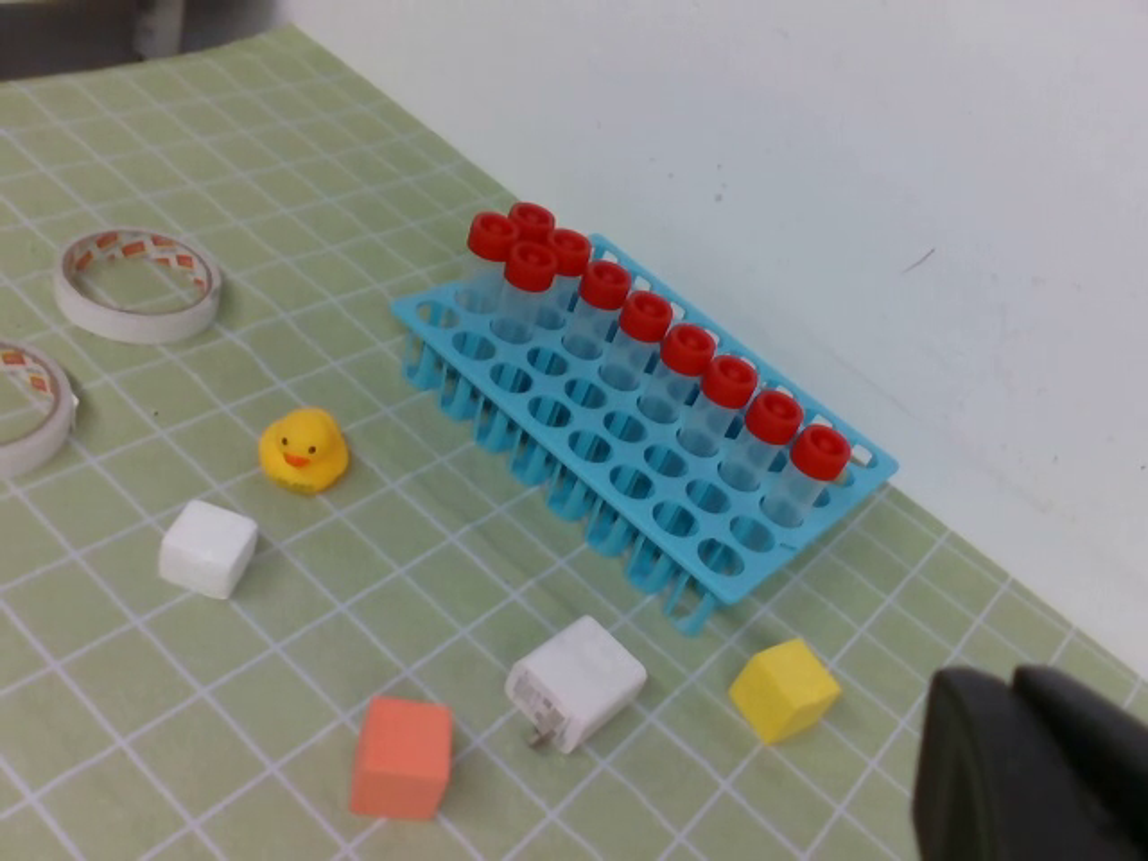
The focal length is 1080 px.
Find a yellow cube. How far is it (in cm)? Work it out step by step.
Pixel: (784, 689)
Edge pixels: (747, 720), (819, 661)
Size in the image = sqrt((819 - 747)^2 + (720 - 661)^2) = 93 px
Actual size: about 4.8 cm
Depth = focal length * actual size / size in the image = 1080 * 4.8 / 93 = 55.7 cm
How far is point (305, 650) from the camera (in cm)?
52.1
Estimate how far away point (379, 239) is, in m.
0.803
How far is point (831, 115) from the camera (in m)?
0.704
